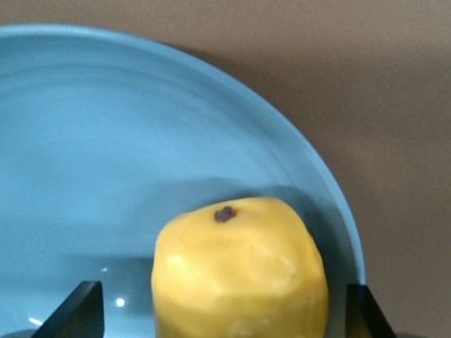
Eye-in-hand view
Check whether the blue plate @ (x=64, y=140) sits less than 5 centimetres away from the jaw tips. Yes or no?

no

